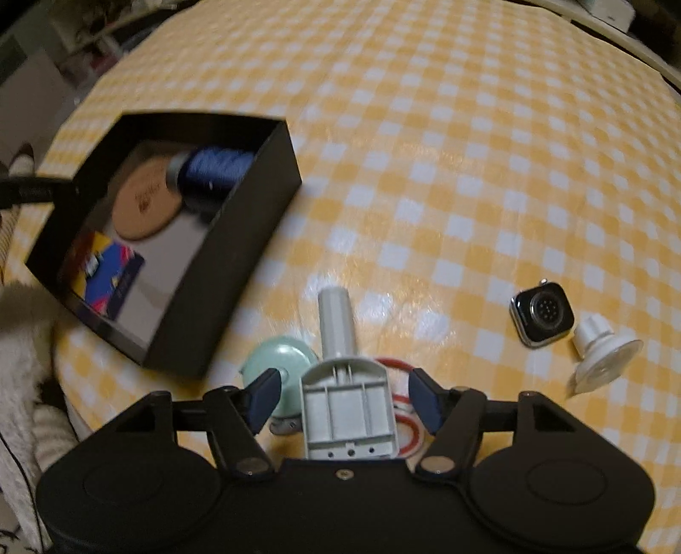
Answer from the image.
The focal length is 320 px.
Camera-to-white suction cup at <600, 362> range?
14 cm.

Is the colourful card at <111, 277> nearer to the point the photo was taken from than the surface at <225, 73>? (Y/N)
Y.

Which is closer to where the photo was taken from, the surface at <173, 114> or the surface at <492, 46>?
The surface at <173, 114>.

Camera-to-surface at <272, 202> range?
21 cm.

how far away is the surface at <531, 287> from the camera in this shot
20 cm.

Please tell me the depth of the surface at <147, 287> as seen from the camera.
23 cm.

